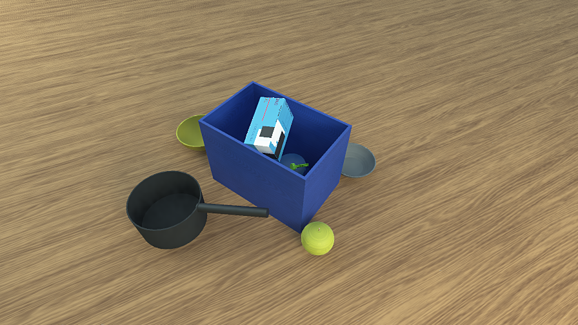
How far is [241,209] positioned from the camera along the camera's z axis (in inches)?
27.42

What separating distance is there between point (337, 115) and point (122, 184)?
0.707 meters

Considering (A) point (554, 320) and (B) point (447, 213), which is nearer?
(A) point (554, 320)

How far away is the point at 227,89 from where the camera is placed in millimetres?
1176

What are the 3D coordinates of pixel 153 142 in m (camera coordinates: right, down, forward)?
(-0.426, -0.062, 0.986)

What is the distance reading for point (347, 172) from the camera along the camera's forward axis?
3.010 feet

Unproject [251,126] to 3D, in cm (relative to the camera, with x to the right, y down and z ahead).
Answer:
(-8.3, -8.0, 69.8)

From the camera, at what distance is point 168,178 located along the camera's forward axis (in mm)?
807

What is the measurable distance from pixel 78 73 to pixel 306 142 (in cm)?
99.5

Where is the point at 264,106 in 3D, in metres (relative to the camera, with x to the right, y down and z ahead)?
(-0.057, -0.127, 0.713)

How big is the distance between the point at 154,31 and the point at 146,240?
3.650 ft

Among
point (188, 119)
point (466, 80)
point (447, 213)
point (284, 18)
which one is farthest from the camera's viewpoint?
point (284, 18)

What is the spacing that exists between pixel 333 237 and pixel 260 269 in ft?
0.604

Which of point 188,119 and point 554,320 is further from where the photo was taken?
point 188,119

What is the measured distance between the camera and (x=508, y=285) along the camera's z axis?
2.338 feet

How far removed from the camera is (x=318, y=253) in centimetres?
71.3

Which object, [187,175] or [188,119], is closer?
[187,175]

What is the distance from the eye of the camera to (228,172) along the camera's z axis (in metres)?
0.809

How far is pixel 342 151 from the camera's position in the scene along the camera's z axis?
762 mm

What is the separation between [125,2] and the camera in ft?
5.455

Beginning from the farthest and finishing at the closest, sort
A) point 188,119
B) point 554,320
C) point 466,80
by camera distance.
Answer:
1. point 466,80
2. point 188,119
3. point 554,320

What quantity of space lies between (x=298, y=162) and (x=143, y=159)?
0.469 m

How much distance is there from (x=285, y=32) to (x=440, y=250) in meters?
1.166
